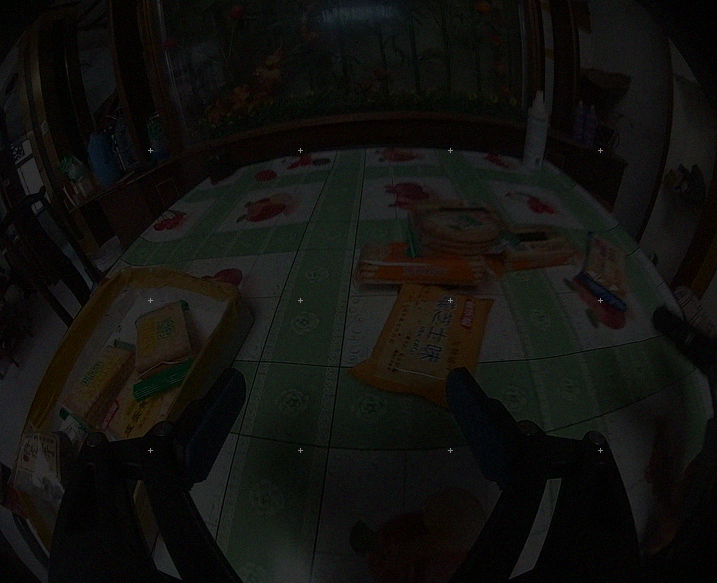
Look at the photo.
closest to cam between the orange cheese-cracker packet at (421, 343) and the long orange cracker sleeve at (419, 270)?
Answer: The orange cheese-cracker packet.
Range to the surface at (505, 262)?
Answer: 22.7 cm.
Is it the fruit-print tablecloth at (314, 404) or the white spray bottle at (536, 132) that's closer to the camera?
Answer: The fruit-print tablecloth.
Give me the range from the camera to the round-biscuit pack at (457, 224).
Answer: 22.5 cm.
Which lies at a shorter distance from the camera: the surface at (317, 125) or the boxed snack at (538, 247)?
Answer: The boxed snack at (538, 247).
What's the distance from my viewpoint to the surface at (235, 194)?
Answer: 44.2 cm.
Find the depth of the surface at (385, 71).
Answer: 91.1 cm.
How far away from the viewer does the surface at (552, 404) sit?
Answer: 14.0 cm.
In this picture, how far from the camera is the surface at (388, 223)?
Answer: 31.2 cm.
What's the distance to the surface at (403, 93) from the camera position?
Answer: 96.3 cm.
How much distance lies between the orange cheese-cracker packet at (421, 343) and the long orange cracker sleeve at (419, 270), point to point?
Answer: 6.1 cm.
